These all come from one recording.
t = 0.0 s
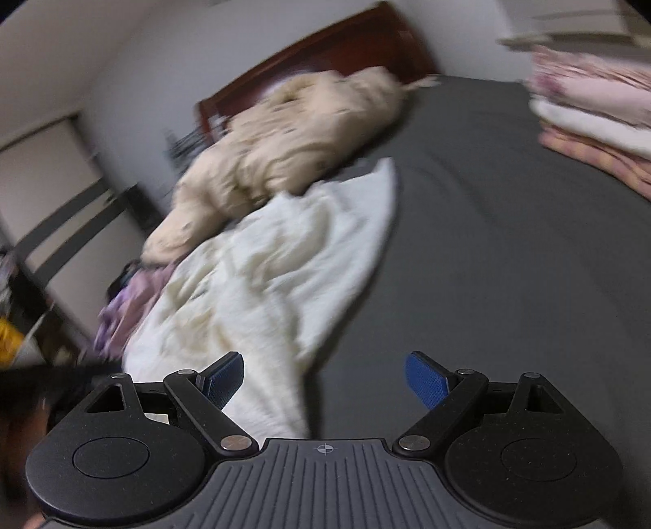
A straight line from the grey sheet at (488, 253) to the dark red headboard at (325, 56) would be 184.2 centimeters long.
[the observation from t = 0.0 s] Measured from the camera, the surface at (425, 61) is 139.6 centimeters away.
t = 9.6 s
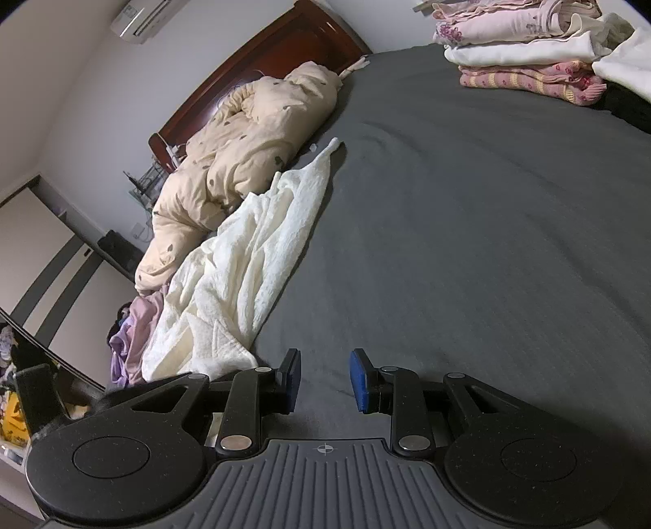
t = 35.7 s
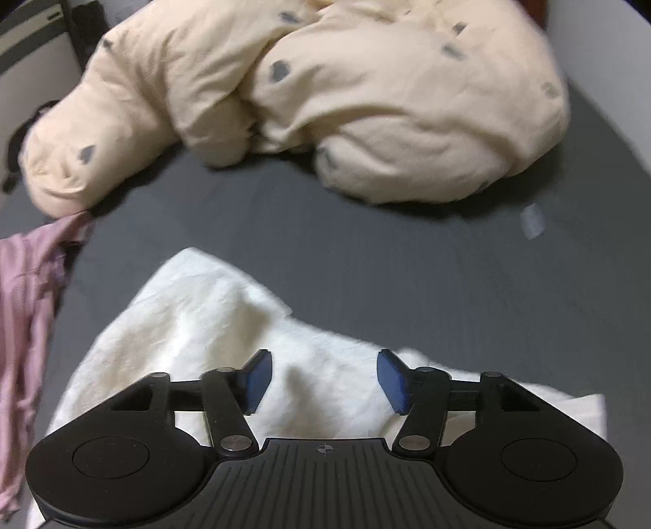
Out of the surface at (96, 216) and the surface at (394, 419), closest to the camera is the surface at (394, 419).
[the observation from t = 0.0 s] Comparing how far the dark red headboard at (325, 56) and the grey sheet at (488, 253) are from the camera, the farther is the dark red headboard.
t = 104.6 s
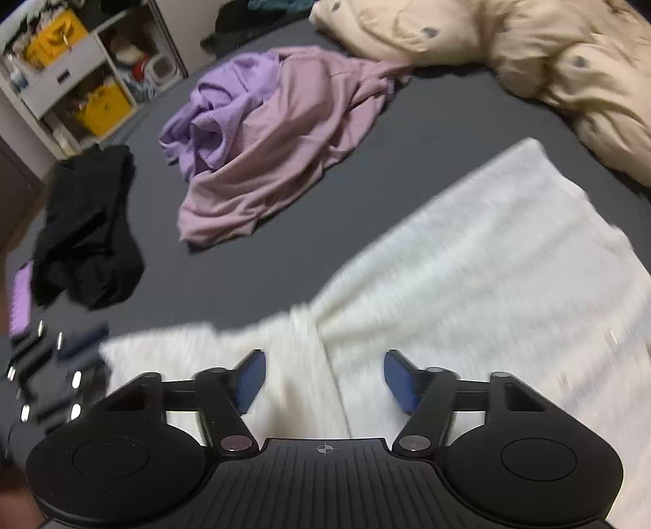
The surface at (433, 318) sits 21.6 centimeters from the camera.
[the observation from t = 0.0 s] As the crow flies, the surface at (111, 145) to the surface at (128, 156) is 24.1 centimeters.
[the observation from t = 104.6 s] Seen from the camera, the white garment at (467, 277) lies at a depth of 22.6 centimeters.
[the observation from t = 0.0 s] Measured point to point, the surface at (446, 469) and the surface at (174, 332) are 43.0 centimeters apart.
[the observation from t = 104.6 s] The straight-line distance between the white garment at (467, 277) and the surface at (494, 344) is 5.8 centimeters.
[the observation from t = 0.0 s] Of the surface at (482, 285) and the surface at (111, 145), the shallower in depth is the surface at (482, 285).
